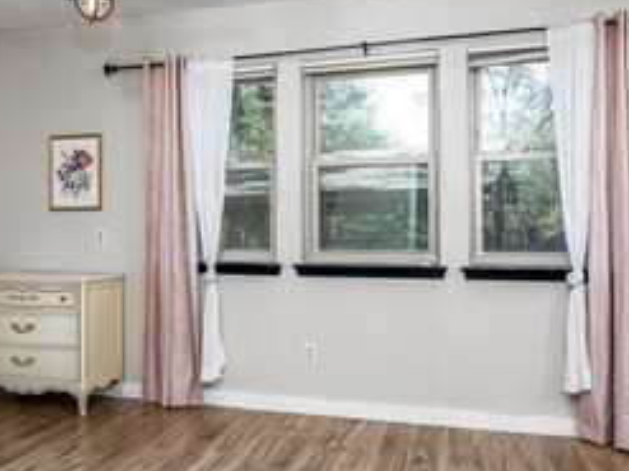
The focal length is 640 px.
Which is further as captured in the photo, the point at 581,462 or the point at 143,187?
the point at 143,187

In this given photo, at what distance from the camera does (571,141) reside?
11.5 ft

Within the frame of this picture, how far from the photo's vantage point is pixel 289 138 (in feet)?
13.0

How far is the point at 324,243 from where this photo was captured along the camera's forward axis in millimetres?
4021

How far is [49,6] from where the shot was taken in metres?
3.81

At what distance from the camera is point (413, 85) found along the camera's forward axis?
3.89 meters

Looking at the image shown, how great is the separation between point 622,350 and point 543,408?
1.75 ft

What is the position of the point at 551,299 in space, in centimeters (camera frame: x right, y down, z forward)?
(125, 34, 364)

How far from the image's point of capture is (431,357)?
377 centimetres

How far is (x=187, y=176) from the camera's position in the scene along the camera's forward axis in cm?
390

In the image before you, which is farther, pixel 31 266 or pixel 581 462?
pixel 31 266

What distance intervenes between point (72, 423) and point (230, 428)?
3.02 ft

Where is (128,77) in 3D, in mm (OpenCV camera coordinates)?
(-1269, -1058, 4137)

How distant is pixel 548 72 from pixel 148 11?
2417 millimetres

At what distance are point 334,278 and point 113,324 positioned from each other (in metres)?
1.46

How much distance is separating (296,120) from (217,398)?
1.81 m

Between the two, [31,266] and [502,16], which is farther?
[31,266]

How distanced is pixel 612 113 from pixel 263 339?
2296 mm

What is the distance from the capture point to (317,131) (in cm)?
402

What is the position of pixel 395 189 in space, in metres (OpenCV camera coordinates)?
(0.46, -0.28, 3.91)

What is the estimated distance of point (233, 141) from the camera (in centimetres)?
412
